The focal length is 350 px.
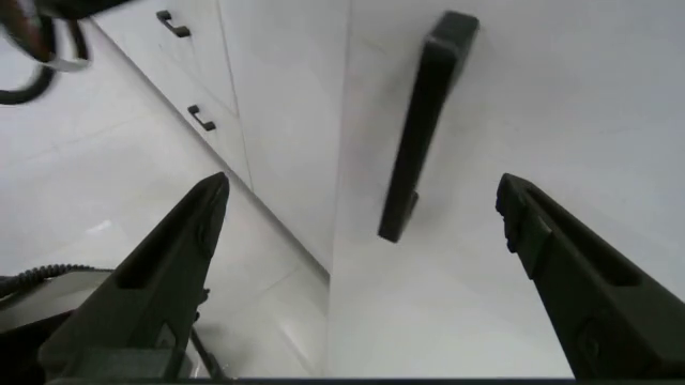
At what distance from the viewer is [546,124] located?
0.720 feet

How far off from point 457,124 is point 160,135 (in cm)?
104.2

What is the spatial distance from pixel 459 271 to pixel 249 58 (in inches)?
15.75

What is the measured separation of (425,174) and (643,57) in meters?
0.18

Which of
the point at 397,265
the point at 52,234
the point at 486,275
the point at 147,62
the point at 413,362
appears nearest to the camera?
the point at 486,275

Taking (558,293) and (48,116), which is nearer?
(558,293)

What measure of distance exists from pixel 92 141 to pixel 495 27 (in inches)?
47.17

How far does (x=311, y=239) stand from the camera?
64.7 cm

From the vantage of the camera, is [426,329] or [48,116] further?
[48,116]

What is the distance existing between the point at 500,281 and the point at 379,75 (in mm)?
218

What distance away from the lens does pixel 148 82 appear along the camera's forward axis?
125.8 centimetres

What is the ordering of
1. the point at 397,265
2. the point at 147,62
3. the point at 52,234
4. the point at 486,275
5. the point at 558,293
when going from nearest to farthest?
the point at 558,293 < the point at 486,275 < the point at 397,265 < the point at 52,234 < the point at 147,62

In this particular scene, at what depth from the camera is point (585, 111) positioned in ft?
0.65

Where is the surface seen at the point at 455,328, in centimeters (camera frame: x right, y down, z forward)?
(13.8, 16.0, 41.3)

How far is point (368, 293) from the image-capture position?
55.4 centimetres

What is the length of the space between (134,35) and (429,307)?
107.4 cm

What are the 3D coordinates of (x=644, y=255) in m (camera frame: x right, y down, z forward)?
(0.186, 0.037, 0.210)

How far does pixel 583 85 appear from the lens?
0.19 m

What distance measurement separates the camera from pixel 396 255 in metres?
0.44

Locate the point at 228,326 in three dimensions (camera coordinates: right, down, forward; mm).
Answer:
(-226, 272, 715)

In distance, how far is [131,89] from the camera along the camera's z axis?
4.028ft

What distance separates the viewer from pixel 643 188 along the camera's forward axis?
194 millimetres

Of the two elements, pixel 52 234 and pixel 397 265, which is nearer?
pixel 397 265
